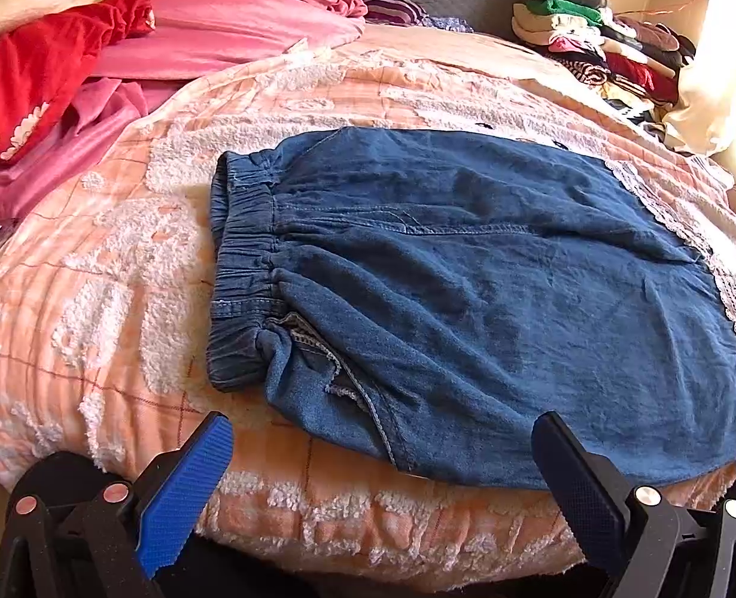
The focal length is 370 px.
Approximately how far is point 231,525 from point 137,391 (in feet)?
0.303

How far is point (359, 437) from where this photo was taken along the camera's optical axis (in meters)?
0.157

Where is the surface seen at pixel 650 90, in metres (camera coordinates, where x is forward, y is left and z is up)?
(1.252, -1.447, 1.115)

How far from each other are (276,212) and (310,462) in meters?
0.164

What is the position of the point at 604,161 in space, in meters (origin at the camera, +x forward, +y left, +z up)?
(0.411, -0.326, 0.196)

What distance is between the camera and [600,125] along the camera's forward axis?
1.916 ft

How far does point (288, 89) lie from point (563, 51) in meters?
1.577

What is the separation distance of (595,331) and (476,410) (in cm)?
12.0

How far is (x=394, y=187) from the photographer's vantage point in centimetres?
27.8

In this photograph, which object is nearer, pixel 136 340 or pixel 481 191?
pixel 136 340

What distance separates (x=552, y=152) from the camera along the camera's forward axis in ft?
1.264

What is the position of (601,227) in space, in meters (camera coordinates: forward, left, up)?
(0.255, -0.190, 0.061)

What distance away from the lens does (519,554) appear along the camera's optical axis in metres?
0.172

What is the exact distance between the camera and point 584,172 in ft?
1.245

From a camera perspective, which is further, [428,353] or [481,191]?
[481,191]

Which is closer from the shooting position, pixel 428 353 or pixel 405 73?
pixel 428 353

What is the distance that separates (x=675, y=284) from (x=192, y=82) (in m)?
0.712

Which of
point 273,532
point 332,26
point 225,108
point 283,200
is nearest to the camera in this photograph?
point 273,532

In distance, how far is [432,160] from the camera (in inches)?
11.94

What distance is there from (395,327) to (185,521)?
138 mm

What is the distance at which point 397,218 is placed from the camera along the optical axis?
0.257 metres

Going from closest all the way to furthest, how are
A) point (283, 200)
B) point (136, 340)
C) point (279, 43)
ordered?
point (136, 340) → point (283, 200) → point (279, 43)

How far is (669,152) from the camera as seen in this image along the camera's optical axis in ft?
1.656
